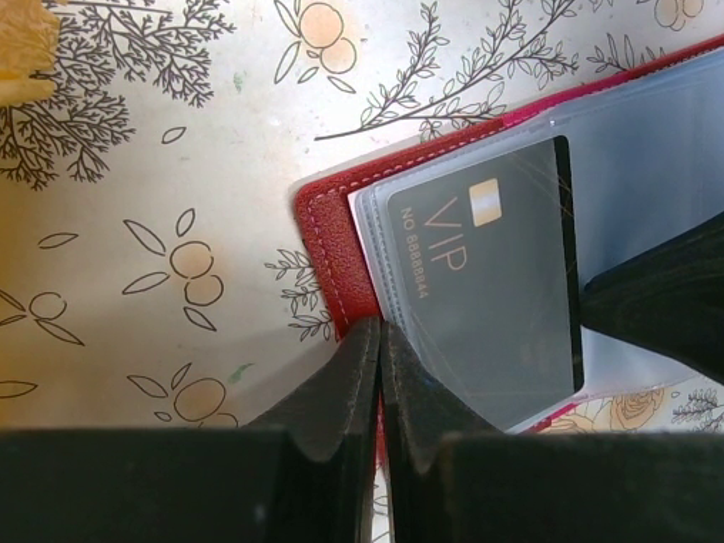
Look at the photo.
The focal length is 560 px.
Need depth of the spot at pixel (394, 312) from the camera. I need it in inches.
About 5.9 in
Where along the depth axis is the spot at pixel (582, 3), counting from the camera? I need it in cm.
About 14.7 cm
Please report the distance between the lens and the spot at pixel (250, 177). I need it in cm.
About 13.0 cm
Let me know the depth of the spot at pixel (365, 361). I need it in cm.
About 11.2 cm
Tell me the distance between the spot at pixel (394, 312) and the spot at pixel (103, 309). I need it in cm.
About 7.0 cm
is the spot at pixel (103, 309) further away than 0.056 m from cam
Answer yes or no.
Yes
